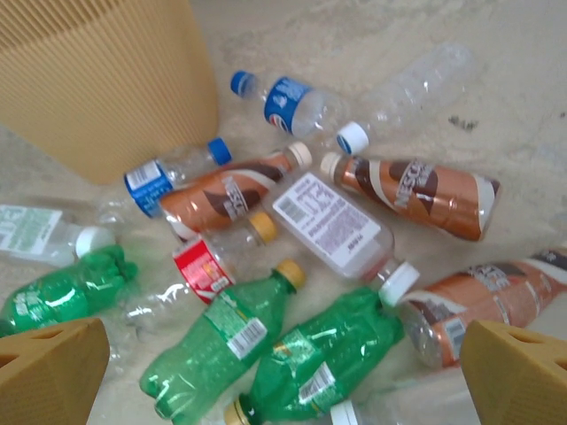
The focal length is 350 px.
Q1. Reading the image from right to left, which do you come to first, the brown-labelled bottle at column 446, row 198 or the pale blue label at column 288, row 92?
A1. The brown-labelled bottle.

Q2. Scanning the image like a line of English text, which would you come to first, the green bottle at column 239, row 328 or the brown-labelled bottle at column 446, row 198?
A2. The green bottle.

